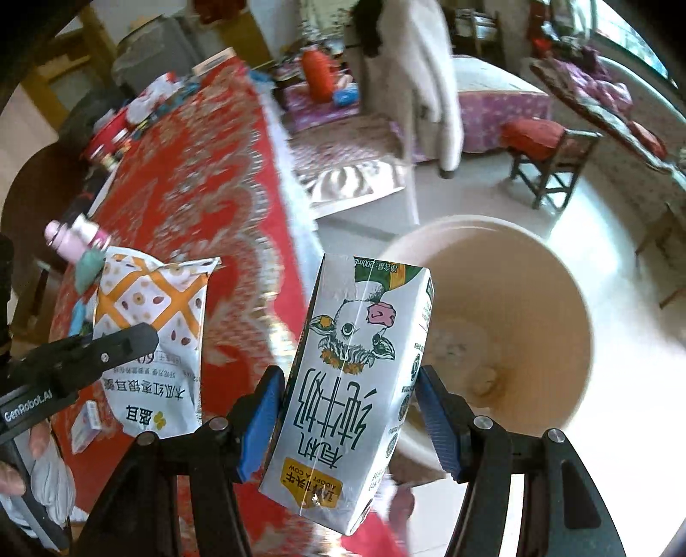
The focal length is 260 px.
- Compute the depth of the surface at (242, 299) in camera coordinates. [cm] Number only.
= 23.4
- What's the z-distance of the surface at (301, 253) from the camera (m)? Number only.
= 0.313
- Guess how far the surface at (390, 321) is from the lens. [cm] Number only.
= 9.8
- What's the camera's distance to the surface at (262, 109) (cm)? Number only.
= 47.3
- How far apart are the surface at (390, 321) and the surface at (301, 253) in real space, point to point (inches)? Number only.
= 9.3
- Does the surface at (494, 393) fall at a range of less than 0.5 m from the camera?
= Yes
